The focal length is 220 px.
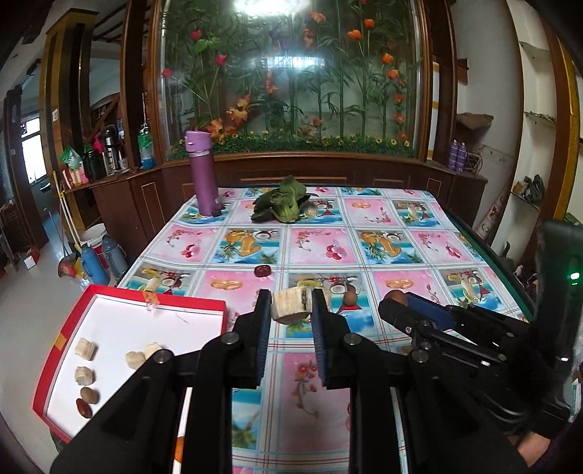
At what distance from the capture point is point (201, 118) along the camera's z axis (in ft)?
3.878

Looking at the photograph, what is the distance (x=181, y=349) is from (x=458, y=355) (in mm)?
283

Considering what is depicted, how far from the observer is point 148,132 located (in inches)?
43.75

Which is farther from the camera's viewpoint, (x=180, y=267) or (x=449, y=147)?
(x=449, y=147)

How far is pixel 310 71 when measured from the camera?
1.064 metres

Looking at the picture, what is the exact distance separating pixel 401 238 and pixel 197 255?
43.5 centimetres

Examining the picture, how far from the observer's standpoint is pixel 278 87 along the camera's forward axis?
1.107m

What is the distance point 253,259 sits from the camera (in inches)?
15.89

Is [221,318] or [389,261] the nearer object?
[221,318]

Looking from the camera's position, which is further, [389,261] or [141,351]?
[389,261]

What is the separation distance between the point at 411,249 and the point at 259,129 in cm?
119.3

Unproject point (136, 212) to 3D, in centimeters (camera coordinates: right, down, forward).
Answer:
(-103.5, -19.2, 125.5)

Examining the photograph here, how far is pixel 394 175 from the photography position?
4.320 feet

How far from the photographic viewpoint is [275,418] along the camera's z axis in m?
0.176

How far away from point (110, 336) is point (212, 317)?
0.548ft

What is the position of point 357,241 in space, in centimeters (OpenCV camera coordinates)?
(14.0, 0.3, 44.6)

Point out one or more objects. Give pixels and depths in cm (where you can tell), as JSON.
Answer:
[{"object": "red-rimmed box", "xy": [55, 346]}, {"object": "dark red fruit", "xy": [262, 271], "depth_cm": 35.5}, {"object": "small brown fruit", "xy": [349, 294], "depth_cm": 30.7}, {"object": "purple flask", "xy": [203, 175], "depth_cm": 50.1}, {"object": "patterned tablecloth", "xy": [364, 219], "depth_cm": 53.2}]

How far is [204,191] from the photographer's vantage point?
52.2 centimetres
